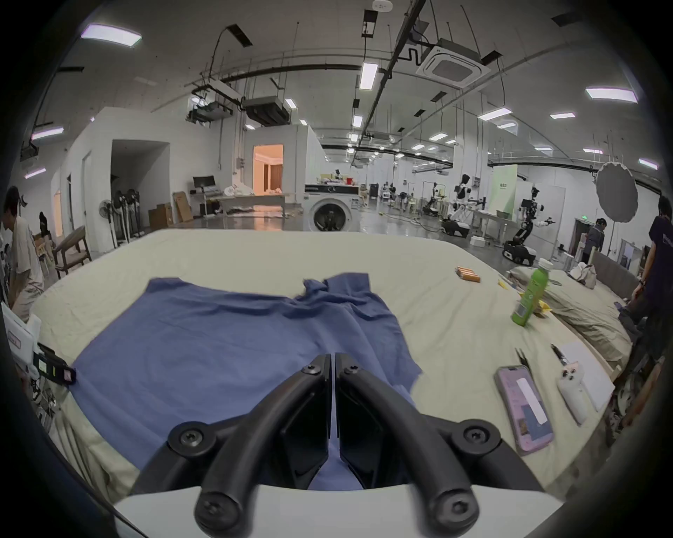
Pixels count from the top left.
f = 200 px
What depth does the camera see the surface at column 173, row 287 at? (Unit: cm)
40.8 cm
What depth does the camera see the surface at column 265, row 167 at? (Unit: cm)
656.3 cm
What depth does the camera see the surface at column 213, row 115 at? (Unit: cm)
408.3 cm
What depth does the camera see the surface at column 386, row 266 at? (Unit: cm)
64.9 cm
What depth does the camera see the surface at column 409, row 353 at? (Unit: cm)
28.4 cm
